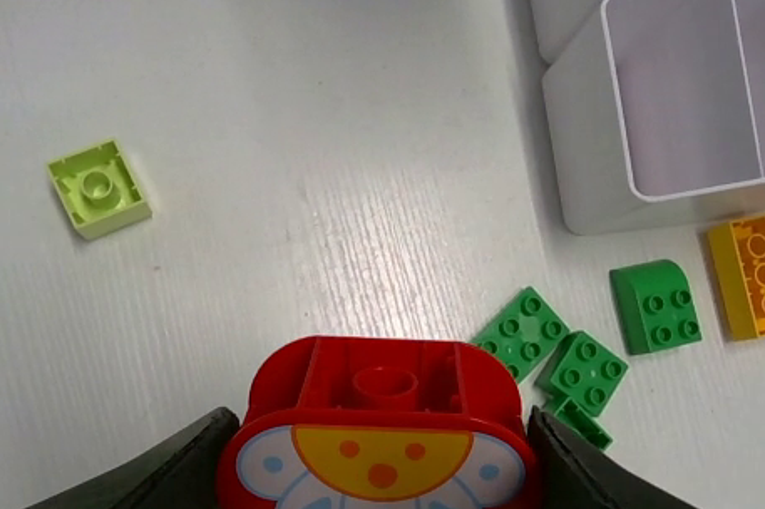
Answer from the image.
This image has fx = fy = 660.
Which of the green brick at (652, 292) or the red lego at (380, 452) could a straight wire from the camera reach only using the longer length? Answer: The green brick
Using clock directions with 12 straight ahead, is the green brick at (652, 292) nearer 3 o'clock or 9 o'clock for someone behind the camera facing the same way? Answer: 3 o'clock
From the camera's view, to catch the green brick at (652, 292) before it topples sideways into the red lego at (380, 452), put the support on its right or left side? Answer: Left
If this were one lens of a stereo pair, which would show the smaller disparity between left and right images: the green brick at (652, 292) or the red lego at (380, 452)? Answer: The green brick
